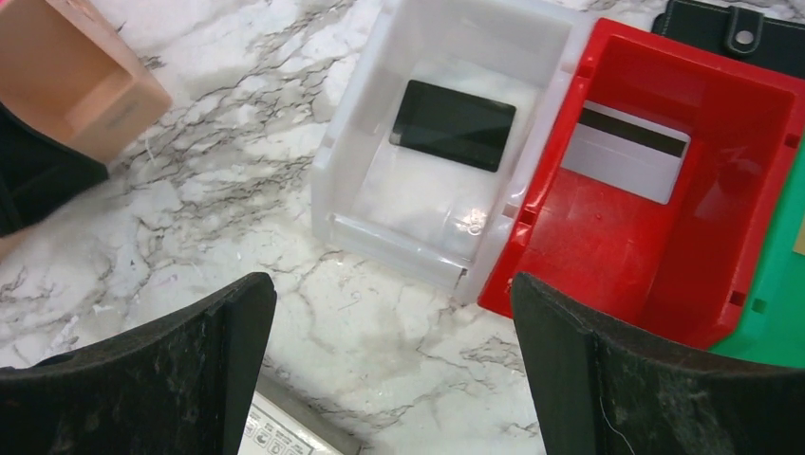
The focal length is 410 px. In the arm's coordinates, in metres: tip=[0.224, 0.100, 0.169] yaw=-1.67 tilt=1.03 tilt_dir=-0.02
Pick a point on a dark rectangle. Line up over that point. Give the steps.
Dark rectangle: pixel (451, 123)
Spot straight below the gripper: (425, 287)
Error right in the image ~ 0.022 m
Error up in the image ~ 0.123 m
Image right, in the arm's axes = (cos(yaw), sin(yaw)) = (cos(-1.67), sin(-1.67)) = (-0.099, -0.995)
Image up, in the arm's axes = (-sin(yaw), cos(yaw)) = (0.995, -0.099)
Move = error right * image right + error up * image up = 0.022 * (-0.099, -0.995) + 0.123 * (0.995, -0.099) = (0.120, -0.034) m
New position = tip + move = (0.224, 0.100) + (0.120, -0.034) = (0.344, 0.066) m
Distance to move = sqrt(0.120**2 + (-0.034)**2) = 0.125 m
Lined up before the move (within 0.02 m)? 0.125 >= 0.02, so no
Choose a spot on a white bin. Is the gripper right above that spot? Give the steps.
White bin: pixel (412, 209)
Spot straight below the gripper: (425, 287)
Error right in the image ~ -0.009 m
Error up in the image ~ 0.058 m
Image right, in the arm's axes = (cos(yaw), sin(yaw)) = (cos(-1.67), sin(-1.67)) = (-0.099, -0.995)
Image up, in the arm's axes = (-sin(yaw), cos(yaw)) = (0.995, -0.099)
Move = error right * image right + error up * image up = -0.009 * (-0.099, -0.995) + 0.058 * (0.995, -0.099) = (0.059, 0.003) m
New position = tip + move = (0.224, 0.100) + (0.059, 0.003) = (0.283, 0.103) m
Distance to move = sqrt(0.059**2 + 0.003**2) = 0.059 m
Lined up (within 0.02 m)? 0.059 >= 0.02, so no
